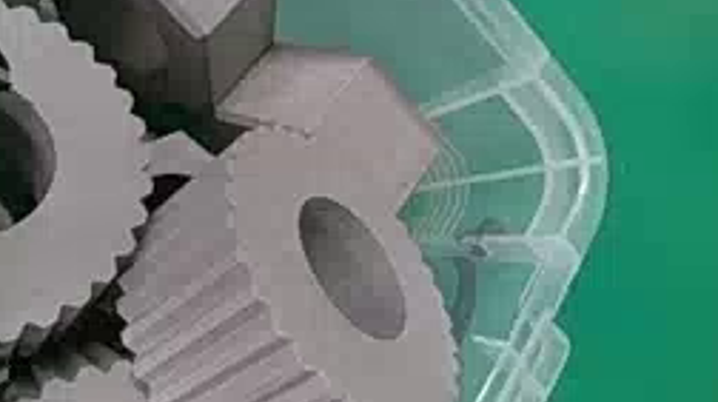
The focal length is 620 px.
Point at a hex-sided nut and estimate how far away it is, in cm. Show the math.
Position in the image: (323, 95)
Edge pixels: (254, 69), (432, 158)
Size in pixels = √((432 − 254)² + (158 − 69)²) = 199 px
Physical size ≈ 8.4 cm
Distance from the camera = focal length × physical size ÷ size in pixels = 620 × 8.4 ÷ 199 = 26.2 cm
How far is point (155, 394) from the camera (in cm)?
17.5
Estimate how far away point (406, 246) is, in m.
0.214
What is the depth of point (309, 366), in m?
0.151
